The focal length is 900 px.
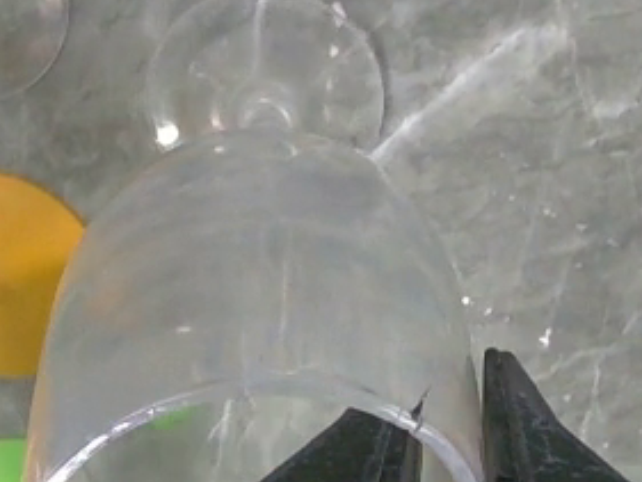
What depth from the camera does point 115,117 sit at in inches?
11.40

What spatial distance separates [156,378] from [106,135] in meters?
0.192

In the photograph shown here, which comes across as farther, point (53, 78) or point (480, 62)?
point (53, 78)

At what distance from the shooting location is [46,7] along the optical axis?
11.01 inches

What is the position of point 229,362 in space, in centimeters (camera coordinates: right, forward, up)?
(-1.1, 11.0, -1.5)

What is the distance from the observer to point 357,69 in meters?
0.273

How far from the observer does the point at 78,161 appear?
0.974 feet

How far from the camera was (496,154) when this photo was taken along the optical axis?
276 millimetres

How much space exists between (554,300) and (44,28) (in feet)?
0.588

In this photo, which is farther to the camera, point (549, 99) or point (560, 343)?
point (560, 343)

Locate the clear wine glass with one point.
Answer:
[273, 316]

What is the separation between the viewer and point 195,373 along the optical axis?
0.111 meters

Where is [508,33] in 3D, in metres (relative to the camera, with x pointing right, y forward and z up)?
(0.056, 0.263, 0.062)

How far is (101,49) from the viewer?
28.2cm

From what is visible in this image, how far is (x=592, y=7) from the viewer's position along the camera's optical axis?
0.256m

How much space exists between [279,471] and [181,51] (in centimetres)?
20.3

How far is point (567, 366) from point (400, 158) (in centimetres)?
9.3

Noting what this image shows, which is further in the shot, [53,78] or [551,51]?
[53,78]
